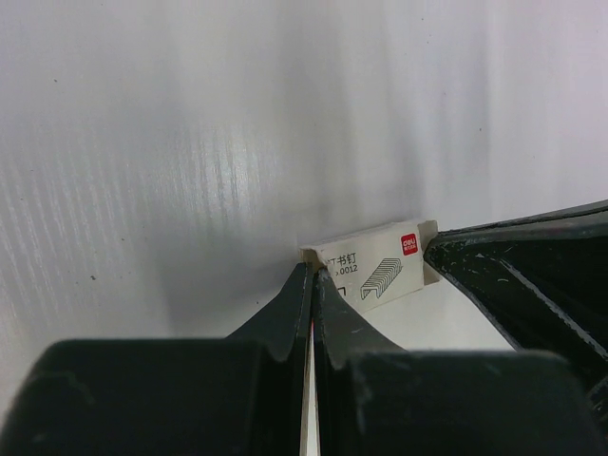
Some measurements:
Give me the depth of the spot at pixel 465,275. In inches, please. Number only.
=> 6.0
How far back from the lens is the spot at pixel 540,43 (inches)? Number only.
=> 9.3
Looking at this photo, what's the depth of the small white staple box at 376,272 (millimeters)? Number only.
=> 154
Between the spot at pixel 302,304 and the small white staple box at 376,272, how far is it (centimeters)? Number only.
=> 6.0
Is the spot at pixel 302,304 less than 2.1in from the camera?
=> no
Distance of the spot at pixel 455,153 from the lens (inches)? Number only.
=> 7.9
